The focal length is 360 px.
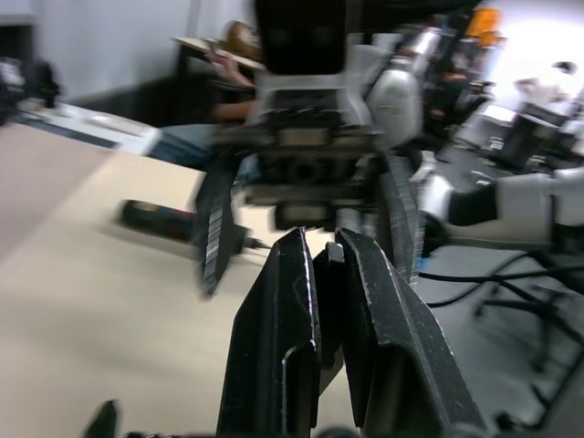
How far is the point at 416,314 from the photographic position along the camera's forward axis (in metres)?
0.065

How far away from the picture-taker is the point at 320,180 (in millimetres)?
165

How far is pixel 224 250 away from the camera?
138 mm

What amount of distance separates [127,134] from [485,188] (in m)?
0.943

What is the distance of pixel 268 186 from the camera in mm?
168

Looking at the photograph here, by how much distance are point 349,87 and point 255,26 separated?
0.050 m

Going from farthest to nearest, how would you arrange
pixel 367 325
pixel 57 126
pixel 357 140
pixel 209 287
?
pixel 57 126 > pixel 357 140 > pixel 209 287 > pixel 367 325

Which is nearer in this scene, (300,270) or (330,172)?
(300,270)

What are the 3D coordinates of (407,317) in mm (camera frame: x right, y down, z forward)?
(20, 18, 63)

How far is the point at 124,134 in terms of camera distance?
98.2 cm

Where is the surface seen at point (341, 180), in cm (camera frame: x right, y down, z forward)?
(2.2, -1.7, 16.4)

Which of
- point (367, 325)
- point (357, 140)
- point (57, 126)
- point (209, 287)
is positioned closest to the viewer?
point (367, 325)

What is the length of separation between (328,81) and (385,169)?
1.91 inches

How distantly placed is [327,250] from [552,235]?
0.288 meters

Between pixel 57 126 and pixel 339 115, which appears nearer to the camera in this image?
pixel 339 115

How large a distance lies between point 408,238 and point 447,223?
0.231 metres

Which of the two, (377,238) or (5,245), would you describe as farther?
(5,245)

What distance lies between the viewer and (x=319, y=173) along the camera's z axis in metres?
0.163

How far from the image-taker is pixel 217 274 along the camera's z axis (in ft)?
0.412

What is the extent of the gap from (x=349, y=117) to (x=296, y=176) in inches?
1.37

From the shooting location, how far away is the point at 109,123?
1015 mm

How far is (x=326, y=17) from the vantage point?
0.137 meters

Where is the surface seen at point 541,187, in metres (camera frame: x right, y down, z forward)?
(0.204, -0.024, 0.290)
